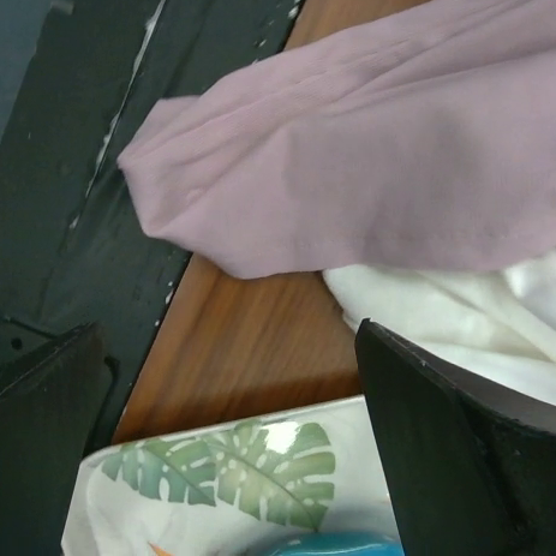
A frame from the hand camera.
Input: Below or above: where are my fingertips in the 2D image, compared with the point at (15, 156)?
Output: below
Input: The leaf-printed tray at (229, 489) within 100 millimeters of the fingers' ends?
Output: no
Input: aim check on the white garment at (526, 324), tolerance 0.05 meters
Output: no
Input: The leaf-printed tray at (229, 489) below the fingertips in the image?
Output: yes
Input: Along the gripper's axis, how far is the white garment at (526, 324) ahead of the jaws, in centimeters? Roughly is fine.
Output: 3 centimeters
